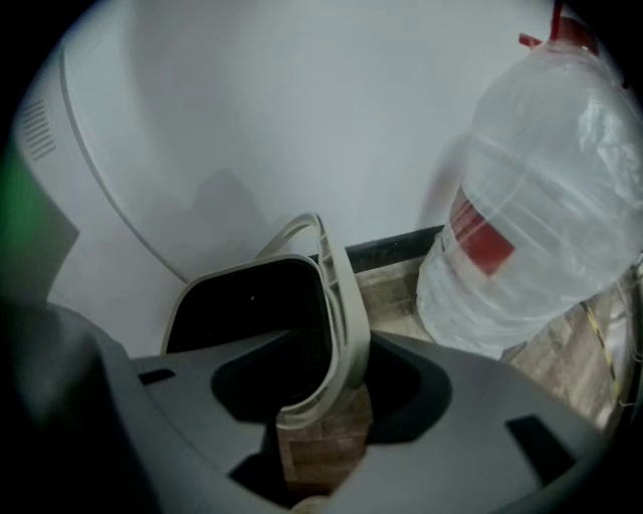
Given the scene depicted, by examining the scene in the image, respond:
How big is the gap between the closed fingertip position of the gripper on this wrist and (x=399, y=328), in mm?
265

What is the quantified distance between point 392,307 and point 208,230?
0.413 meters

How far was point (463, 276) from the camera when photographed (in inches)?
6.23

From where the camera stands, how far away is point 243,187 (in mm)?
202

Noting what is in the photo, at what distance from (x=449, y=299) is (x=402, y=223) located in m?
0.177

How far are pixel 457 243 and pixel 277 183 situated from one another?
10.70 inches

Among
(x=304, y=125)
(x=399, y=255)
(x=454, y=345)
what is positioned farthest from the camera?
(x=399, y=255)

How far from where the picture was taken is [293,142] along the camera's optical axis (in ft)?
0.561

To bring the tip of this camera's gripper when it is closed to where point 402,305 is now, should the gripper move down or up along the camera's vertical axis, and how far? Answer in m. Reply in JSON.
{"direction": "down", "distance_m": 0.059}

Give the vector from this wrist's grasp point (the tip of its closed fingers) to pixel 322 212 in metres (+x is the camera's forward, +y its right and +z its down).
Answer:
(0.151, 0.002, -0.131)

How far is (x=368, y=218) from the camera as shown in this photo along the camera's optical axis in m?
0.279

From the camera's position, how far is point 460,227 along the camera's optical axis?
0.160 meters

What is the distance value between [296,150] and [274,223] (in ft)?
0.417

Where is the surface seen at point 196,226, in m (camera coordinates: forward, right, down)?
(0.228, -0.238, -0.056)

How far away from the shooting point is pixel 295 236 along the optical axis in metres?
0.286

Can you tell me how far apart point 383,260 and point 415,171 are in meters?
0.216

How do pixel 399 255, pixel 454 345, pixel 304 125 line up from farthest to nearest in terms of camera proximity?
pixel 399 255
pixel 454 345
pixel 304 125

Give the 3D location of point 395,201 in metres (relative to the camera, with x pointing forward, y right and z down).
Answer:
(0.258, 0.131, -0.104)

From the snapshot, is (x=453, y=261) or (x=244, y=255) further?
(x=244, y=255)

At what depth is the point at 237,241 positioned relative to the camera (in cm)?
27.0

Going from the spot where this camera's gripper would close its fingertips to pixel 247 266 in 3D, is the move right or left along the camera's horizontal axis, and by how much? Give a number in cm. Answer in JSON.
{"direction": "left", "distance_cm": 11.2}

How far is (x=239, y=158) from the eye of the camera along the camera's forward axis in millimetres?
172

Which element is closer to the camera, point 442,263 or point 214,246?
point 442,263

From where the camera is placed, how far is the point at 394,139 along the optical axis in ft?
0.585

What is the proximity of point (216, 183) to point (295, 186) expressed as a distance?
12.4cm

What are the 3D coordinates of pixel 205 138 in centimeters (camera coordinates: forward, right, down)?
(13.9, -16.0, -15.9)

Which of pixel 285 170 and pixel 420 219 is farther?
pixel 420 219
